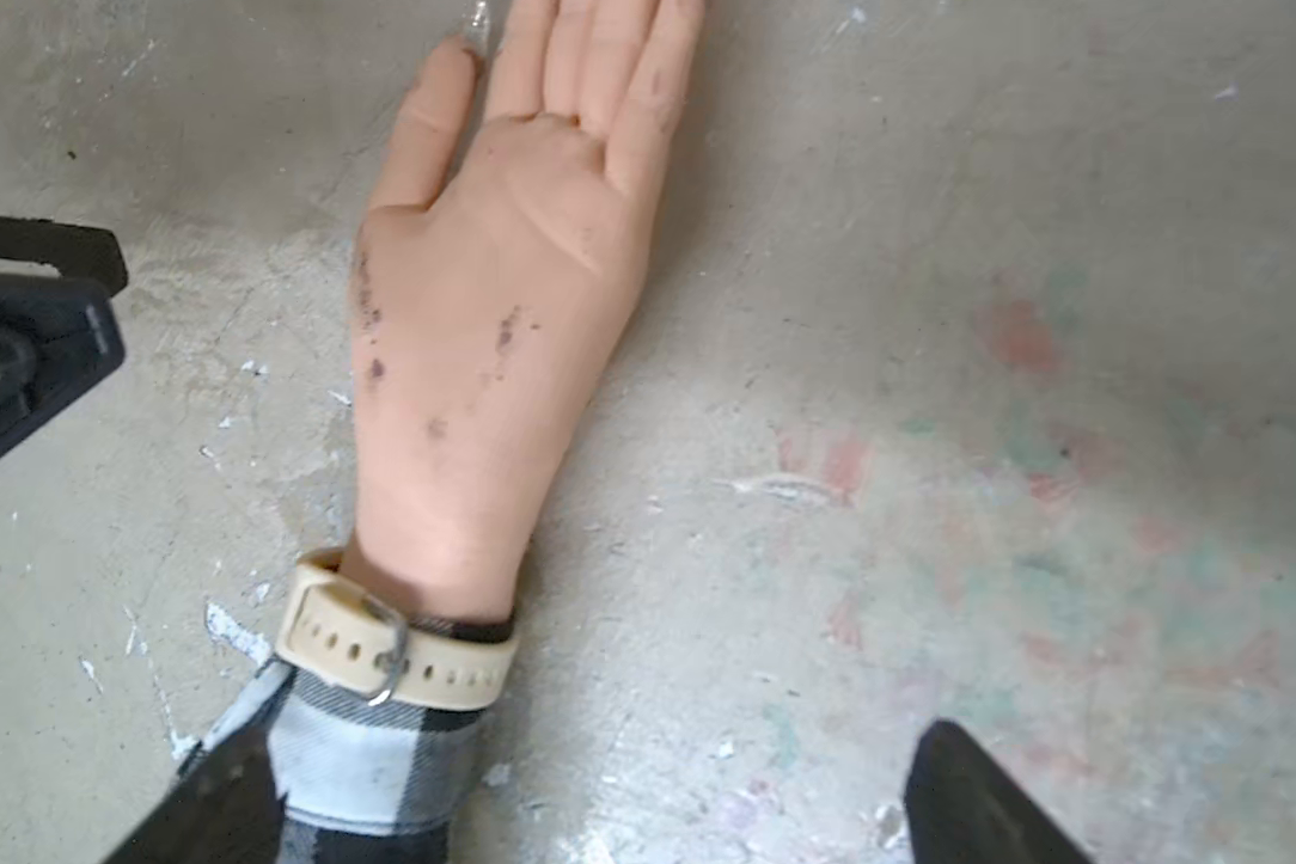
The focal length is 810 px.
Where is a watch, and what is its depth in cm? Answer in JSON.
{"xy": [347, 635], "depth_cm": 17.8}
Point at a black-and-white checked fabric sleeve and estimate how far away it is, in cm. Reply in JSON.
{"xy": [371, 770], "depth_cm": 17.8}
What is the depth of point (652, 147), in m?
0.191
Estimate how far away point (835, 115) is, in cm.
20.3
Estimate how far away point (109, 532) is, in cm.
29.3
